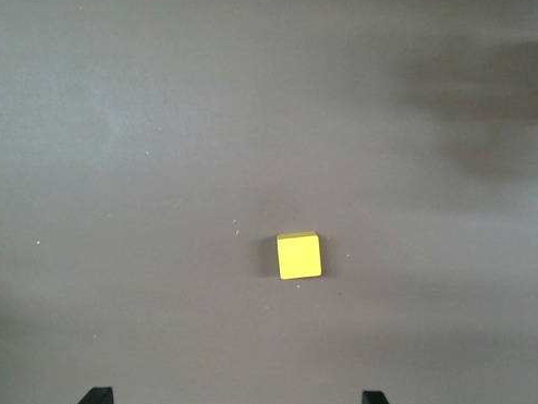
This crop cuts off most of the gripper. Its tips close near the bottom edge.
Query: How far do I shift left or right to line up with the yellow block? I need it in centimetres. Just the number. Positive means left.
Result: -4.7
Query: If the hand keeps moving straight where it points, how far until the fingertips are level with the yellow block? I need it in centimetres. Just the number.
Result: 34.4
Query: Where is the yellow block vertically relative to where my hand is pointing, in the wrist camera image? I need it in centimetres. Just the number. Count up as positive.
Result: +1.9
